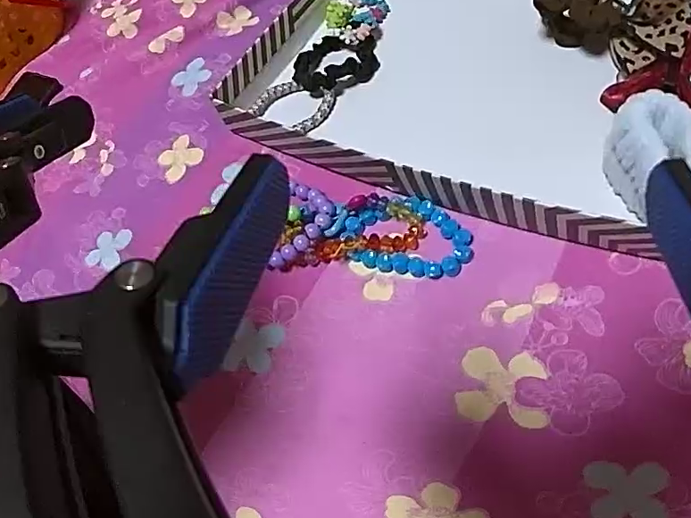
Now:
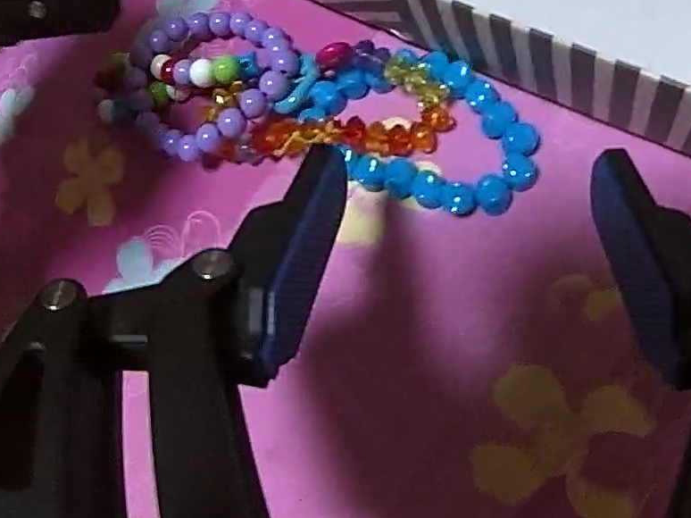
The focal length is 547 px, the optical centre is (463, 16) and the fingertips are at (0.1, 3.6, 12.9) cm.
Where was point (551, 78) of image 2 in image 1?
[474, 205]
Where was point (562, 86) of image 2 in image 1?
[481, 208]
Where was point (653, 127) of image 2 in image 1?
[528, 223]
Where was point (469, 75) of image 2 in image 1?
[432, 207]
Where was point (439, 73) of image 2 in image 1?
[416, 207]
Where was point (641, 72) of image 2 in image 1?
[513, 197]
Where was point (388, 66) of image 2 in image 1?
[388, 206]
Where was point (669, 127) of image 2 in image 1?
[535, 222]
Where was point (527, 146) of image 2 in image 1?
[466, 241]
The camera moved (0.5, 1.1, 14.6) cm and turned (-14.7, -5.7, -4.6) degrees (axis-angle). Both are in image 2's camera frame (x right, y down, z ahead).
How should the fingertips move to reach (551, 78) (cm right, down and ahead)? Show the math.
Same point in image 1: (474, 205)
Lens distortion: too large to triangulate
Estimated depth ≈ 14.5 cm
Right of the camera = (x − centre x) × depth ÷ focal length = (551 − 463) × 14.5 ÷ 547 = 2.3 cm
Down from the camera = (y − centre y) × depth ÷ focal length = (78 − 16) × 14.5 ÷ 547 = 1.6 cm
From the fingertips = (right, down, depth) − fingertips = (2.3, 1.6, 14.5) − (0.1, 3.6, 12.9) = (2.2, -2.0, 1.6) cm
Would the fingertips close on that exact spot? no
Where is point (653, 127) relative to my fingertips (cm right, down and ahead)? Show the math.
Same point in image 1: (528, 223)
Lens distortion: too large to triangulate
Estimated depth ≈ 13.8 cm
Right of the camera ≈ 5.1 cm
Down from the camera ≈ 3.0 cm
From the fingertips = (right, down, depth) − fingertips = (5.1, 3.0, 13.8) − (0.1, 3.6, 12.9) = (5.0, -0.6, 0.9) cm
Would the fingertips close on that exact spot? maybe
